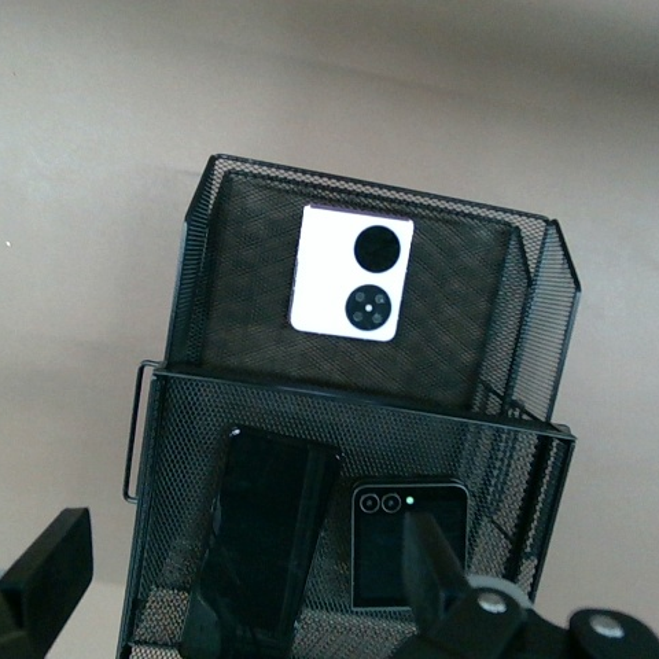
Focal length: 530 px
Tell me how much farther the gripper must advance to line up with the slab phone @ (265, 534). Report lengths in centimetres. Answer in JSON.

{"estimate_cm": 15.3}

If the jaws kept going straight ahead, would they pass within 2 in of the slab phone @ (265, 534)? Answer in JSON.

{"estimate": false}

